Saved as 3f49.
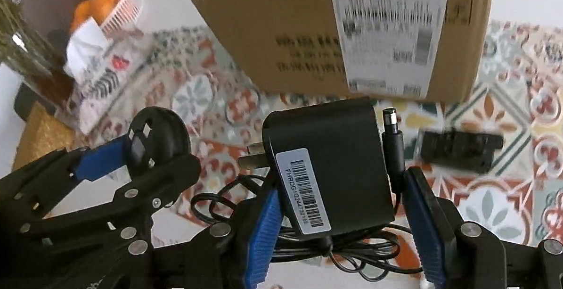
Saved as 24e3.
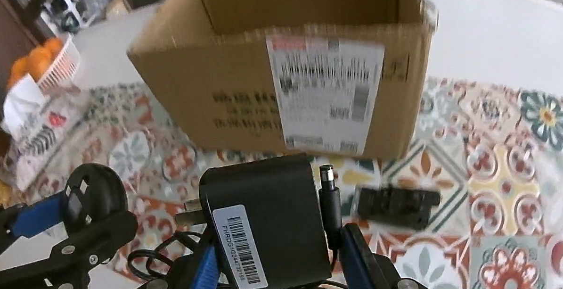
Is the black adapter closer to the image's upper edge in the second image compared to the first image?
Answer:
No
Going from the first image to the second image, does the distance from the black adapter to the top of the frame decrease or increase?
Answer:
Increase
